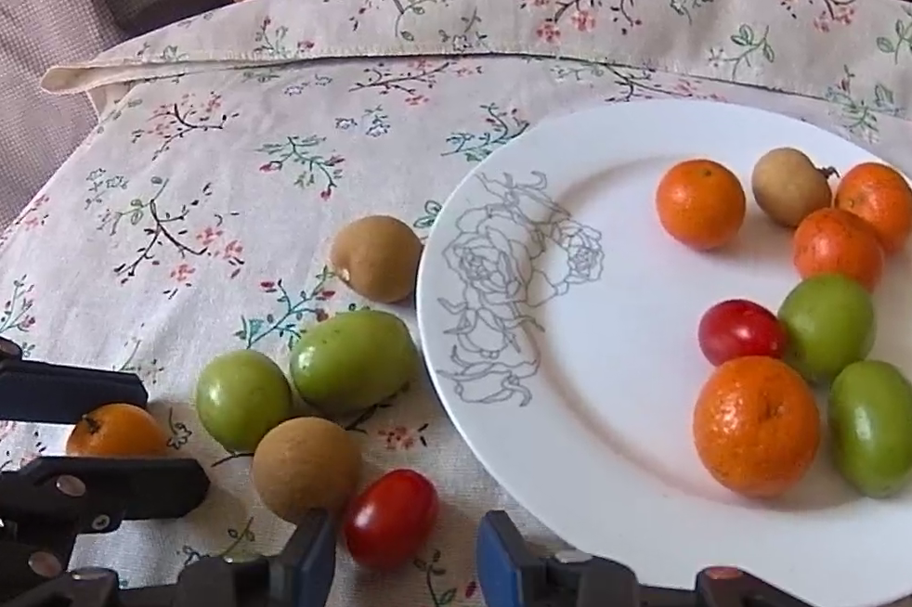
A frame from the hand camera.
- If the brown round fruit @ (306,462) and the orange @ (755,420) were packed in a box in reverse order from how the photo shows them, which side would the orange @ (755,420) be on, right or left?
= left
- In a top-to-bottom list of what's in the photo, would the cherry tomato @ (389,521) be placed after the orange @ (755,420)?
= yes
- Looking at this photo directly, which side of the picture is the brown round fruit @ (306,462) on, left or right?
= left
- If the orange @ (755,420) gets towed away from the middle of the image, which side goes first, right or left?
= right
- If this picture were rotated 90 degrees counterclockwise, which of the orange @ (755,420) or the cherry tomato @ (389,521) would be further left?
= the orange
